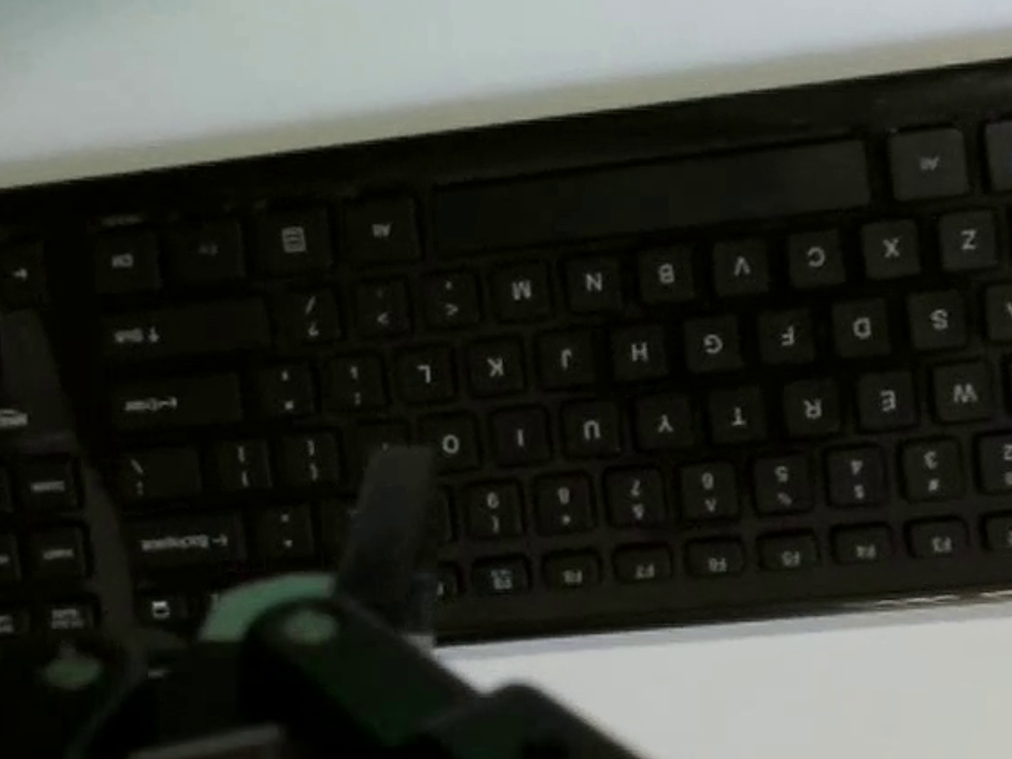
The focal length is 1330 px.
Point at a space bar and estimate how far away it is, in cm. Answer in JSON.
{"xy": [792, 179], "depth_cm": 33.5}
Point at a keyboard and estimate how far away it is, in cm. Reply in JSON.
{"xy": [792, 338], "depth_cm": 33.8}
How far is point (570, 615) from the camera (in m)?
0.352
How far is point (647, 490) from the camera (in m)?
0.345
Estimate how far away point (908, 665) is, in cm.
36.6
